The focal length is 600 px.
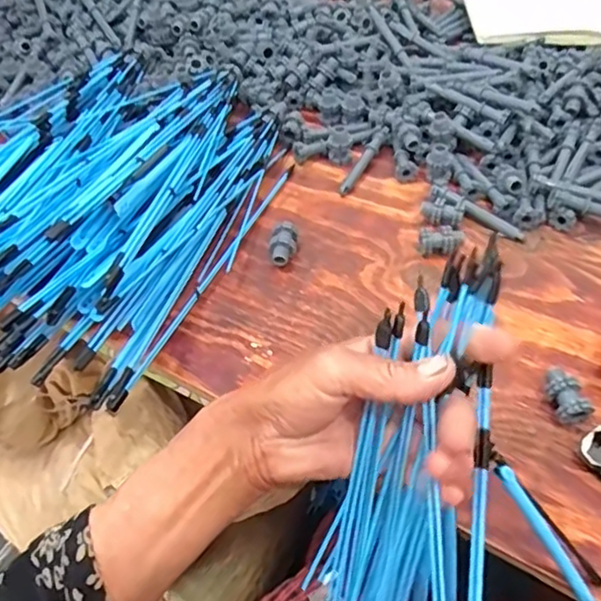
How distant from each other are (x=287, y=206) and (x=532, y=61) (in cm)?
32.2

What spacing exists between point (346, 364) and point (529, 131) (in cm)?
40.5

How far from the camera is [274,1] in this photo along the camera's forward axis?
80.1 centimetres

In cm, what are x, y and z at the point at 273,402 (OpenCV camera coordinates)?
(-1.4, 5.3, 31.1)

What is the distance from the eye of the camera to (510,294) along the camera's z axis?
504 millimetres

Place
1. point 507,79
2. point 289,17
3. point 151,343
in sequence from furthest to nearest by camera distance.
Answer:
point 289,17
point 507,79
point 151,343

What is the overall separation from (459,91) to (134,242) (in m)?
0.380

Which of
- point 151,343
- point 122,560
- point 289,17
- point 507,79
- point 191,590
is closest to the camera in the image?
point 122,560

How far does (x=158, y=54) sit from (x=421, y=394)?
24.94 inches

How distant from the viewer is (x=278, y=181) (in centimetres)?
61.9

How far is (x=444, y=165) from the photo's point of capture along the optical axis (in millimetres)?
596

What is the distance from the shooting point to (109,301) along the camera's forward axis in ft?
1.676

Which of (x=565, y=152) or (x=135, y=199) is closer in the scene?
(x=135, y=199)

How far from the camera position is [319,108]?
675 millimetres

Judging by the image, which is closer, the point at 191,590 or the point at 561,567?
the point at 561,567

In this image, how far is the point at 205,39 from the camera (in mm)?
771

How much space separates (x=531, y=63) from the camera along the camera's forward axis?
25.95 inches

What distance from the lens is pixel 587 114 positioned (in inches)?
24.53

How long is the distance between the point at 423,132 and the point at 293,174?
5.59 inches

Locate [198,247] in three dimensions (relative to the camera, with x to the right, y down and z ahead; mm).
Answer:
(-92, -48, 545)

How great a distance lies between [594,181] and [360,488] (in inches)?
15.80

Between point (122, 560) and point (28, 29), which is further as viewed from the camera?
point (28, 29)

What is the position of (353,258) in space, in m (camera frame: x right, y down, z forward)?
(0.048, -0.037, 0.543)
